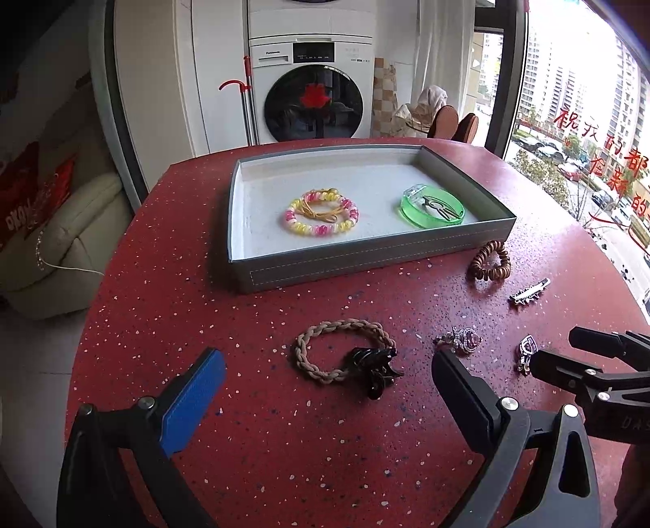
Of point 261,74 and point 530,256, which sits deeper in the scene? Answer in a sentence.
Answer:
I think point 261,74.
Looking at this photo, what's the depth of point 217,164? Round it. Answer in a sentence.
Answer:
I'd estimate 39 cm.
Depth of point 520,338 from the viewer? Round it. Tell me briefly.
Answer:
16 cm.
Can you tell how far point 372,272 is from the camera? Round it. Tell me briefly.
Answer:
Maybe 21 cm.
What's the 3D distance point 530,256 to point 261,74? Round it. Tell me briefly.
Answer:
Around 125 cm, point to point.
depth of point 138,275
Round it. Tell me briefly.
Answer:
21 cm.
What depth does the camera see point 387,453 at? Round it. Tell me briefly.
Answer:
Somewhere near 12 cm.
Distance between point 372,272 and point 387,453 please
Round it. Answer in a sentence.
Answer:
My estimate is 14 cm.
